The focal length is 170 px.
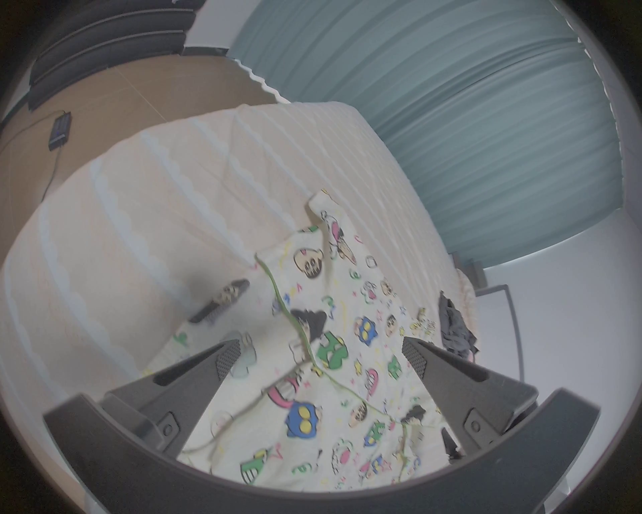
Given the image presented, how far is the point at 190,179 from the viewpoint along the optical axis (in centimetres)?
15.8

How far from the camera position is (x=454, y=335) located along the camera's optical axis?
50.7 cm

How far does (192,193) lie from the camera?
0.157 metres

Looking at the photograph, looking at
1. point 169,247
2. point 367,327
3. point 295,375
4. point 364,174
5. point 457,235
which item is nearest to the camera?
point 169,247

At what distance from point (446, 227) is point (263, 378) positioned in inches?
71.11

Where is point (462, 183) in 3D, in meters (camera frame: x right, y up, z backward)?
(1.137, 0.582, -1.066)

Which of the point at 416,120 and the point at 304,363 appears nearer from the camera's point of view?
the point at 304,363

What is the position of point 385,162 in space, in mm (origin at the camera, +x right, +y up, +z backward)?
(307, 438, -717)

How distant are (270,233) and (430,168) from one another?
1445 millimetres

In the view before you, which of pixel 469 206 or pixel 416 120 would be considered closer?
pixel 416 120

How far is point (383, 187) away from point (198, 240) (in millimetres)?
559

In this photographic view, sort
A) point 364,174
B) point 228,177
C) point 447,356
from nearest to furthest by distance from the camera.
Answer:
point 447,356
point 228,177
point 364,174

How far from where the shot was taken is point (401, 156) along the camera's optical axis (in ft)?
3.747

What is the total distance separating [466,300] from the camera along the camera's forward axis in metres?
1.093

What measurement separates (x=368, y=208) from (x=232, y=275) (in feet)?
1.149

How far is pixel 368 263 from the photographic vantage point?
1.034 ft

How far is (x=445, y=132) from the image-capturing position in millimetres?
887

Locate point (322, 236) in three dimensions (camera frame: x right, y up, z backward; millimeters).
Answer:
(4, 29, -246)

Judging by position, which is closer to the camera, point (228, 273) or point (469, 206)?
point (228, 273)

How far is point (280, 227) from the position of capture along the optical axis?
221mm

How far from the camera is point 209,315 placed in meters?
0.134

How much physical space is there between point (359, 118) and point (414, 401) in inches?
46.28

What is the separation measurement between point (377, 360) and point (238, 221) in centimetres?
29.2
